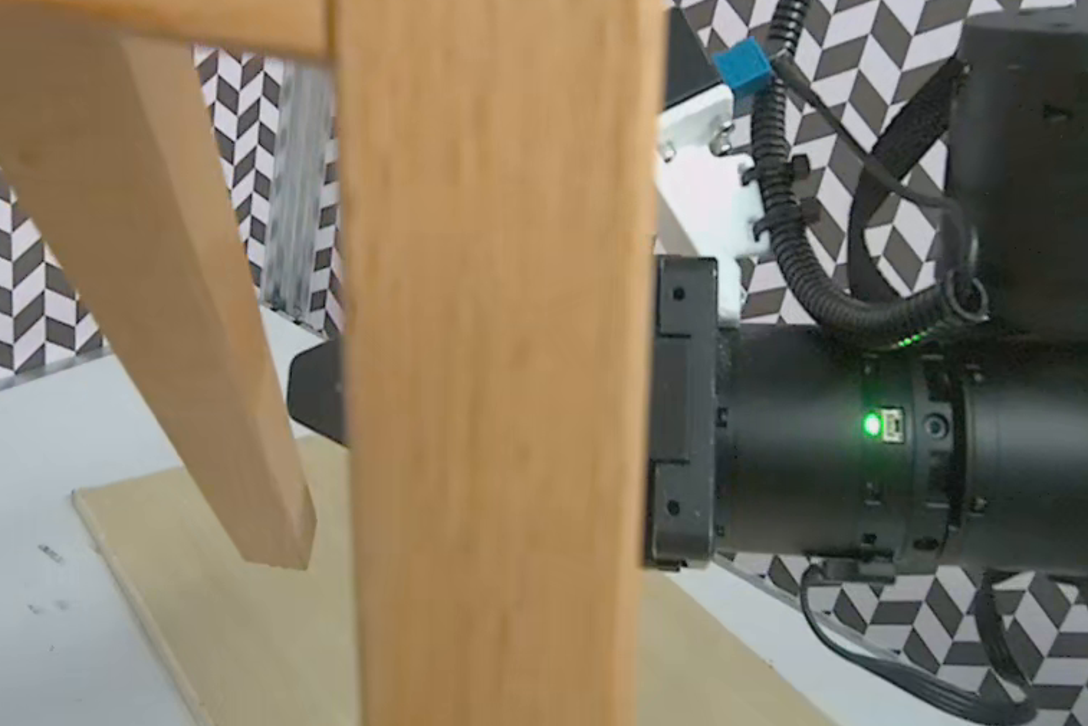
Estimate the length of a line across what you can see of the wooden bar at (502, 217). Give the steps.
Physical size ≈ 1.8 cm
Opposite edges: (344, 217), (651, 217)
Apparent size = 651 - 344 = 307 px
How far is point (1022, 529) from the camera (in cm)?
21.2
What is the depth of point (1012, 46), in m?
0.197
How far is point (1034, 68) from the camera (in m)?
0.194
